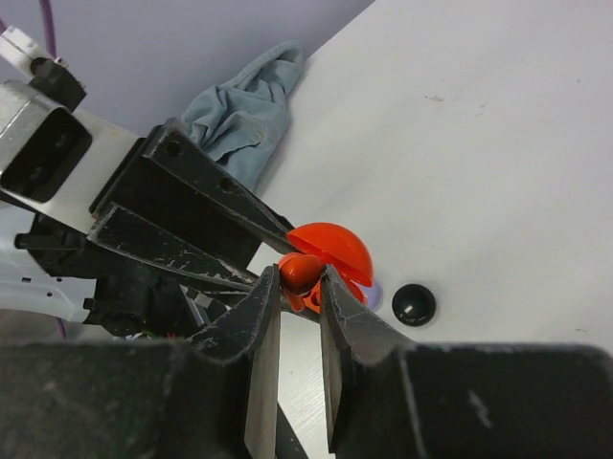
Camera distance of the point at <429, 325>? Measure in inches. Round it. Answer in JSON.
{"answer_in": 17}
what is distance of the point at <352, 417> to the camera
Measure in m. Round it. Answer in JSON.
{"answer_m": 0.06}
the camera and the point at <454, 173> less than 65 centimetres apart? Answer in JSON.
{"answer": true}
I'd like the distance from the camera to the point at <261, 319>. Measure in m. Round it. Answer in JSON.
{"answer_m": 0.09}
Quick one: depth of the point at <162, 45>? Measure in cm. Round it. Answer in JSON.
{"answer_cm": 60}
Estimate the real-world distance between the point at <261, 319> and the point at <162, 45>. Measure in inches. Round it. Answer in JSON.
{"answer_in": 25}
